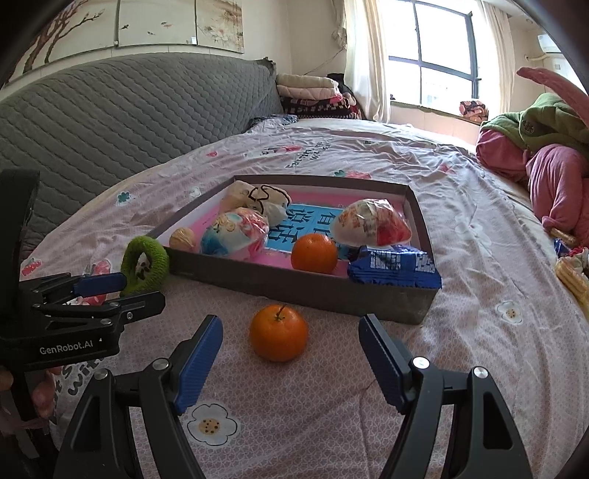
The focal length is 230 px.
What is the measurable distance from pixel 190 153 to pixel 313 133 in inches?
18.83

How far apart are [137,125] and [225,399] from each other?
937mm

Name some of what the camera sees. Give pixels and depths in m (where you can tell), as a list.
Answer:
- green fuzzy ring (145,264)
- grey quilted headboard (129,118): 0.553 m
- loose mandarin (279,332): 0.131 m
- grey tray (295,284): 0.167 m

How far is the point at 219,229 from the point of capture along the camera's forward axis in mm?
190

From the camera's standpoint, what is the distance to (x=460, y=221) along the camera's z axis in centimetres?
26.3

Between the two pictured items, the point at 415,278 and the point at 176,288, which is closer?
the point at 415,278

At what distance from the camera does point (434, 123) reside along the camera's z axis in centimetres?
193.5

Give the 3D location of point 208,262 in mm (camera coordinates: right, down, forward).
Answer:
(-74, 4, 189)

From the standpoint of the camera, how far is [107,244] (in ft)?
0.92

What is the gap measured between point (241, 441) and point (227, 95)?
4.682 feet

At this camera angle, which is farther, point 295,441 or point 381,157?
point 381,157

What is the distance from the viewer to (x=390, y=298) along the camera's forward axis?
0.14m

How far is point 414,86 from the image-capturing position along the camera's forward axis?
2152 mm

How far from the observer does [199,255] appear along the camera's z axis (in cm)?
18.8

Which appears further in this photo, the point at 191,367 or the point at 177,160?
the point at 177,160

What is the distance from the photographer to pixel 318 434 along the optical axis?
9.8cm

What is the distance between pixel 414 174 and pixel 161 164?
0.85 m

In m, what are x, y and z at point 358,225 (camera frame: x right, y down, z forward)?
(0.059, -0.029, 0.194)
